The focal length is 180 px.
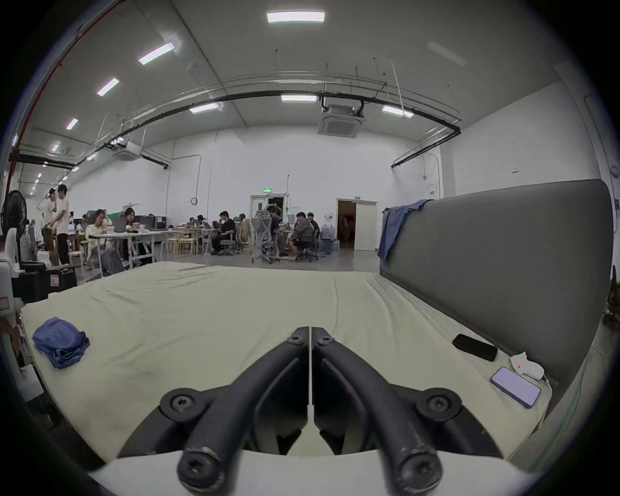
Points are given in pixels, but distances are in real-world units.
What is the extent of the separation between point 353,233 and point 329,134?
430.0 cm

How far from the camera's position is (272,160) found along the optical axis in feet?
22.40

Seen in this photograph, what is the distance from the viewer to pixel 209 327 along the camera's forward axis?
513 millimetres

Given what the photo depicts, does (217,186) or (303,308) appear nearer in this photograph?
(303,308)

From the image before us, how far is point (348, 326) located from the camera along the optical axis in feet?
1.95

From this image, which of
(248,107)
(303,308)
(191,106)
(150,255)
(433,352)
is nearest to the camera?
(433,352)

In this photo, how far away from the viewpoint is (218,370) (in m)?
0.34

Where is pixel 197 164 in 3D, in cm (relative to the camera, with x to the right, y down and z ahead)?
(-502.8, -375.4, 666.6)

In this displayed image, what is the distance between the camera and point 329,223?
7.21 metres

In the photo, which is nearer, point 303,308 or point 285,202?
point 303,308

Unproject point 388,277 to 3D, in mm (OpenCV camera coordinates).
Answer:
(555, 206, 1205)

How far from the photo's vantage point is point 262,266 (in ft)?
12.21

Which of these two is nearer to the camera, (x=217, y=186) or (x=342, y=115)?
(x=342, y=115)

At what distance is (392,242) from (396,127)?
294.31 inches

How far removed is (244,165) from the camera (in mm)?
6810

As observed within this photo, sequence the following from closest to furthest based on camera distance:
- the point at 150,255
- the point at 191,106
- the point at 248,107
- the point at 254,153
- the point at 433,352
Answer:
the point at 433,352, the point at 150,255, the point at 191,106, the point at 248,107, the point at 254,153

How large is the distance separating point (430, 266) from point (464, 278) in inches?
9.16

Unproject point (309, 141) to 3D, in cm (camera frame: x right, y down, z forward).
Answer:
(-1.7, -438.0, 677.0)

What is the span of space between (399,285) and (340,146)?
733.0 centimetres

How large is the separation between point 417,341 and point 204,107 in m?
7.64

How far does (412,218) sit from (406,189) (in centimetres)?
754.5

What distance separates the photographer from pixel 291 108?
5447 mm

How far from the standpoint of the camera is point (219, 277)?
107.4 cm
